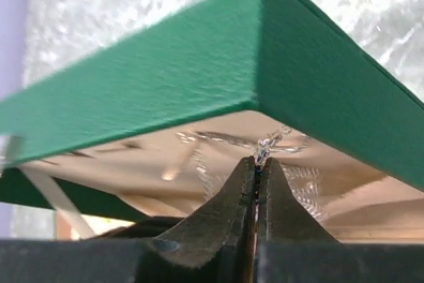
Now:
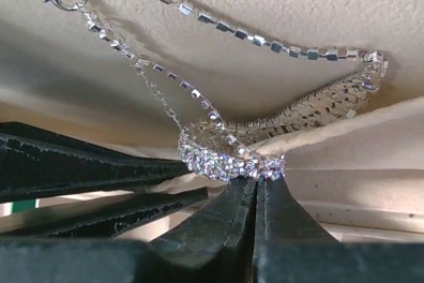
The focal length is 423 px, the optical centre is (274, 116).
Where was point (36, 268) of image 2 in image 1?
on the gripper
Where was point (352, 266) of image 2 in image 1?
on the gripper
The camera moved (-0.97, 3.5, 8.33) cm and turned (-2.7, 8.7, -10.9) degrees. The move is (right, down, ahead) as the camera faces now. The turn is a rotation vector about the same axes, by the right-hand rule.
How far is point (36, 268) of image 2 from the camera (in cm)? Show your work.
Match in image 1: it moves with the camera, so can't triangulate
Depth ≈ 3.3 cm
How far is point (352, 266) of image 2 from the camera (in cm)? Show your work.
Match in image 1: it moves with the camera, so can't triangulate
Depth ≈ 3.3 cm
